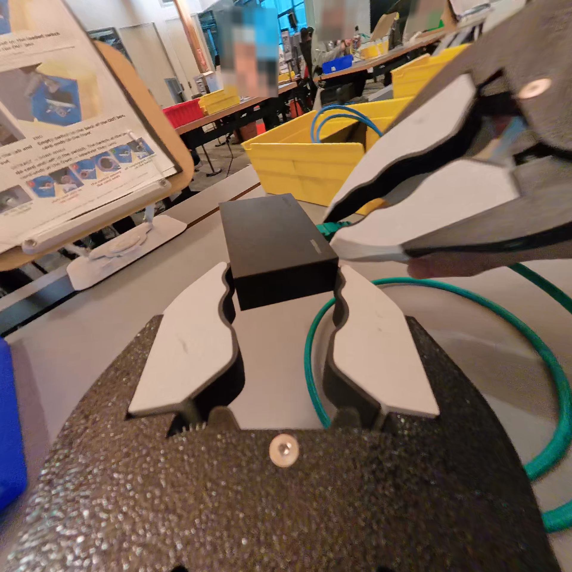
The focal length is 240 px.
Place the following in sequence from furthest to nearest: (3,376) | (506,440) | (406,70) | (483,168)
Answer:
(406,70), (3,376), (483,168), (506,440)

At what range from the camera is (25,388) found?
0.273 m

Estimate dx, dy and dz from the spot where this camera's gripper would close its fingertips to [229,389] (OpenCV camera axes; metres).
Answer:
(-0.016, 0.041, -0.073)

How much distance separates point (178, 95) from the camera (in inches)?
115.57

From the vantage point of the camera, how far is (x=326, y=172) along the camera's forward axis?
357 mm

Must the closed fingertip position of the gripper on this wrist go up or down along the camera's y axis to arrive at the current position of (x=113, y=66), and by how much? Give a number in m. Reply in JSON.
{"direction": "up", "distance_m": 0.331}

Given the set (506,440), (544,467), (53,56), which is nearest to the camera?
(506,440)

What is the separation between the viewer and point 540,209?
0.075 metres

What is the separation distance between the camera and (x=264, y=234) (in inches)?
5.34

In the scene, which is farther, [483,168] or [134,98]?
[134,98]

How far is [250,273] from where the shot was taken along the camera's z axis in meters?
0.112

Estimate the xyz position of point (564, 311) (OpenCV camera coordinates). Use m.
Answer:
(0.219, 0.020, 0.189)

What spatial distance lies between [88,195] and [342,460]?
0.458m

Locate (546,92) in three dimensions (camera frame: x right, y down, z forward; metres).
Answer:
(0.085, -0.063, 0.078)

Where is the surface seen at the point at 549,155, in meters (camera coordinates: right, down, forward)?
(0.088, -0.044, 0.080)

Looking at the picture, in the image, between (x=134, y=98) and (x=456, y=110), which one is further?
(x=134, y=98)

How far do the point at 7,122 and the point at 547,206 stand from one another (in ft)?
1.777

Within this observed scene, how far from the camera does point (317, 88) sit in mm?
3090

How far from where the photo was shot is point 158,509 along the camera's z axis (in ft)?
0.136

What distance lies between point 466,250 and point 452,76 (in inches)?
3.19

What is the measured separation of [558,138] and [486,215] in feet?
0.084

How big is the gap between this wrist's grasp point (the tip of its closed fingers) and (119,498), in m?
0.115

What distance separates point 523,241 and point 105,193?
1.523 ft

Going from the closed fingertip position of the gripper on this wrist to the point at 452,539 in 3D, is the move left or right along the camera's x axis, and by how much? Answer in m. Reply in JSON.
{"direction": "right", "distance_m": 0.027}

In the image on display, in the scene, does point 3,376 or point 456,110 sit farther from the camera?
point 3,376

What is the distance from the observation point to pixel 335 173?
0.347m

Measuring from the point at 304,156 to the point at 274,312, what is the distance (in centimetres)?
25.4
